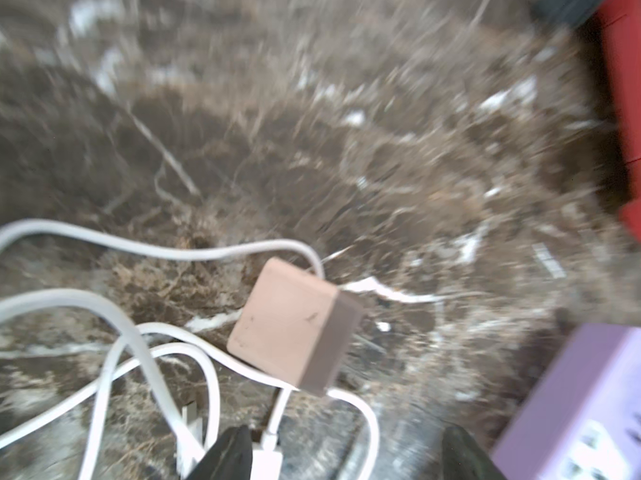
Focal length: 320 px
Laterally, the purple power strip at pixel 581,440 lies away from the gripper tips by 12.0 centimetres to the right.
The axial distance from the jaws to the purple power strip at pixel 581,440 is 4.3 centimetres.
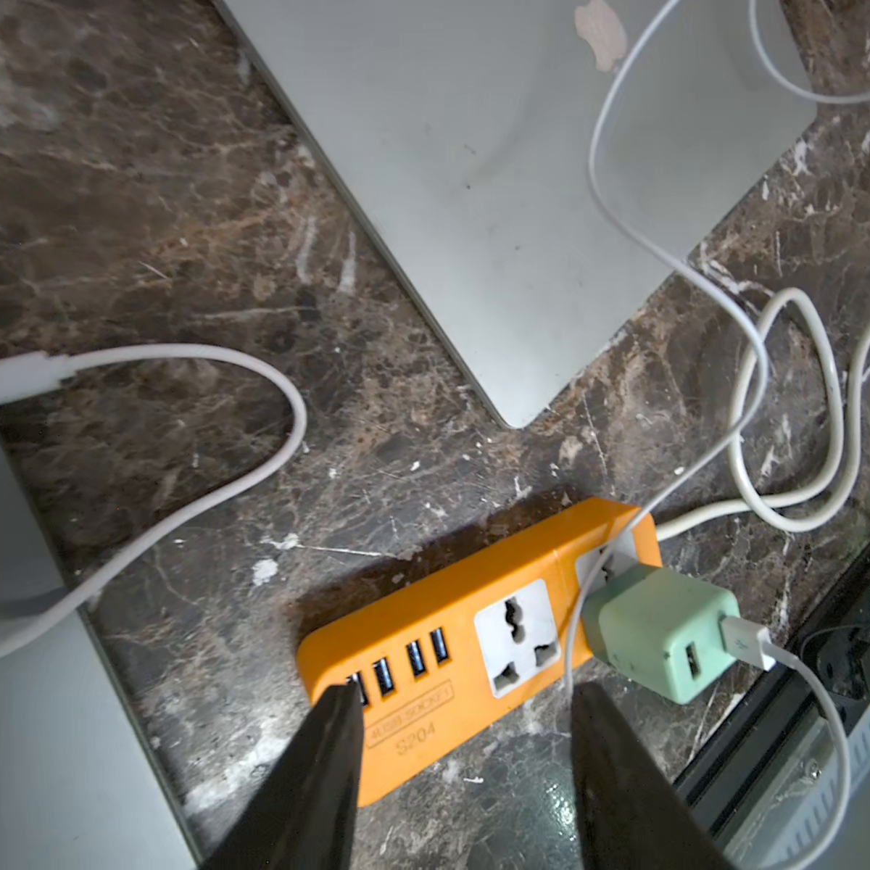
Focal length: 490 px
Laterally, the orange power strip at pixel 455,647 lies away from the gripper tips by 0.2 centimetres to the left.
The axial distance from the jaws to the orange power strip at pixel 455,647 is 6.4 centimetres.
